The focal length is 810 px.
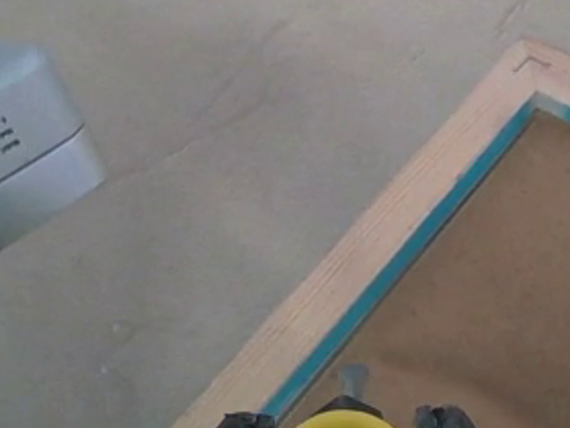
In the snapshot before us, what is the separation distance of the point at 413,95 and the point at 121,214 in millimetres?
94

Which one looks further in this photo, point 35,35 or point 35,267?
point 35,35

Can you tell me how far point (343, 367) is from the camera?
191mm

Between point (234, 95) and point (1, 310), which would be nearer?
point (1, 310)

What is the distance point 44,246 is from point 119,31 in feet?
0.28

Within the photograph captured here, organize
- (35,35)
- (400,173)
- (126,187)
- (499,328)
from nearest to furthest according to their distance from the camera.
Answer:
(499,328), (400,173), (126,187), (35,35)

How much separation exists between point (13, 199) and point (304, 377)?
0.299 ft

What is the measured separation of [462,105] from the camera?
0.23 metres

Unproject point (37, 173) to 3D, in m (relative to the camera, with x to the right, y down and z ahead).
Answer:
(-0.037, -0.006, 0.124)

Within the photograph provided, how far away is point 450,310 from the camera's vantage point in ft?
0.63

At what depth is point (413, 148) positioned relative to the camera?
22.9 centimetres

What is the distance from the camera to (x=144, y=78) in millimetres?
268

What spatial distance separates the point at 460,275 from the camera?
0.20 m

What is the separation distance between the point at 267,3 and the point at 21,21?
94 millimetres

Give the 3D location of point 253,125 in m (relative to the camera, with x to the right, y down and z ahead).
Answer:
(-0.009, -0.027, 0.247)

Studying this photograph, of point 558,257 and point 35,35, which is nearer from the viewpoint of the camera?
point 558,257

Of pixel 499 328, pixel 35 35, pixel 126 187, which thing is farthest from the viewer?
pixel 35 35

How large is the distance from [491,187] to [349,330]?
5.4cm

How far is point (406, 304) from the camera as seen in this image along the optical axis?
0.20 meters

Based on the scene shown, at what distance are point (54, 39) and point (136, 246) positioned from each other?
9.8 cm

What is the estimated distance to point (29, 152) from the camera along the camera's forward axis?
0.12 meters

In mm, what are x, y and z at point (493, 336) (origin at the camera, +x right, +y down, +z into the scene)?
(49, 29, 187)

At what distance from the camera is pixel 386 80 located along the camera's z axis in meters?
0.24
